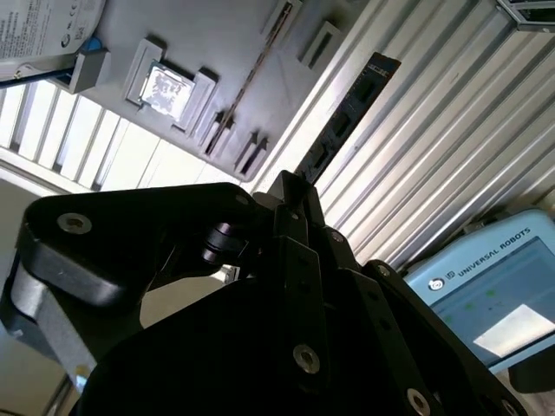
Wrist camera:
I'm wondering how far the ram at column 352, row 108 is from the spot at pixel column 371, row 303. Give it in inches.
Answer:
3.4 inches
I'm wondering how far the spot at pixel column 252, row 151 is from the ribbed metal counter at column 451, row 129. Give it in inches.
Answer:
7.3 inches
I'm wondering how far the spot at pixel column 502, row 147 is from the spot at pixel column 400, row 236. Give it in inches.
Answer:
5.2 inches
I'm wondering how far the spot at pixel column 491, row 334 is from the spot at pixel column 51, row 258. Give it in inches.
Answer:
19.1 inches
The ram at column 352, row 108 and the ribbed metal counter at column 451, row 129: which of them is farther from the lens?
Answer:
The ribbed metal counter is further away.
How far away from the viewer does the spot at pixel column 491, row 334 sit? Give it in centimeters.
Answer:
Looks like 41.3 centimeters.
